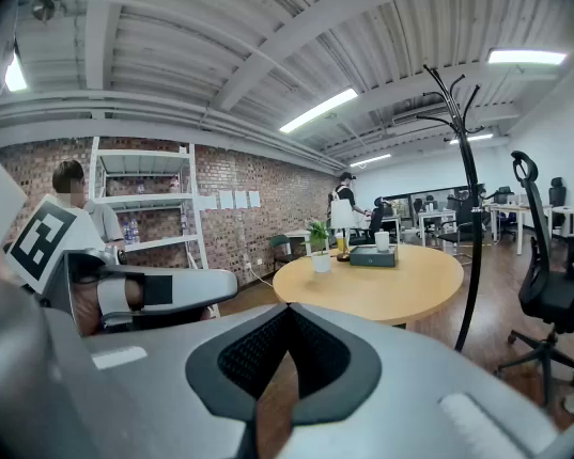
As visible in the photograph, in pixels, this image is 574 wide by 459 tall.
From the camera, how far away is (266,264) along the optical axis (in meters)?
2.952

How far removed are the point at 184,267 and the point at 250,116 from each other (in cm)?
266.3

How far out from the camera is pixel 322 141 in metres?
3.807

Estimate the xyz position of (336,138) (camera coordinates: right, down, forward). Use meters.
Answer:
(1.235, -2.312, 3.676)

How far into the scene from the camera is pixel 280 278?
33.93 inches

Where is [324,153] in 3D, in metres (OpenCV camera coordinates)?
(1.006, -2.071, 4.082)

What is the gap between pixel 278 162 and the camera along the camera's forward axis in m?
3.352

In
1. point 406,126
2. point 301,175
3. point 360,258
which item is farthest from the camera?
point 301,175

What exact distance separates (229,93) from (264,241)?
7.733 feet

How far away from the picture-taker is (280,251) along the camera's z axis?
126.10 inches

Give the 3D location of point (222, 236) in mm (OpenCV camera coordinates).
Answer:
(-975, 107, 2380)

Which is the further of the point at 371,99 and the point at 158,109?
the point at 371,99

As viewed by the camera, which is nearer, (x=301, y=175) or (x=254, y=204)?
(x=254, y=204)

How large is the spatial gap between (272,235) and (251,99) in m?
2.356

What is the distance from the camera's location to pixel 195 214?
4.945 feet

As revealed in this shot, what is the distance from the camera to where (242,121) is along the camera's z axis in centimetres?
207.1

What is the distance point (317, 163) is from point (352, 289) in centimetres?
443.2

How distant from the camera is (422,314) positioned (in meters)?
0.346

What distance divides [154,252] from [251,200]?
170.7 centimetres

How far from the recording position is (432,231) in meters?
3.449

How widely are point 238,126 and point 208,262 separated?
6.874 feet

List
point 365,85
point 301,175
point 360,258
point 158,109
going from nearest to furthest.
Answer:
1. point 360,258
2. point 158,109
3. point 365,85
4. point 301,175

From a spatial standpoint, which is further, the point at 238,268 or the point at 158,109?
the point at 238,268
